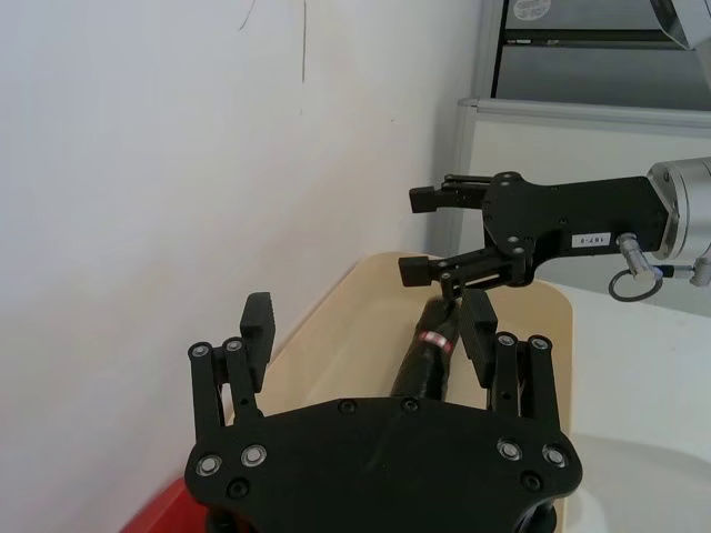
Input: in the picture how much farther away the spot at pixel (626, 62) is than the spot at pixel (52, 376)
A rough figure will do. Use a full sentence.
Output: The difference in camera distance, the spot at pixel (626, 62) minus the spot at pixel (52, 376), is 0.88 m.
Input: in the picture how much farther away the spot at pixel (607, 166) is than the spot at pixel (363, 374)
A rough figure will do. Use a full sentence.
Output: The difference in camera distance, the spot at pixel (607, 166) minus the spot at pixel (363, 374), is 0.26 m.
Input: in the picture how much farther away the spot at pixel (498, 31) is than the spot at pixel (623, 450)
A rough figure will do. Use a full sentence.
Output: The difference in camera distance, the spot at pixel (498, 31) minus the spot at pixel (623, 450), is 0.47 m.
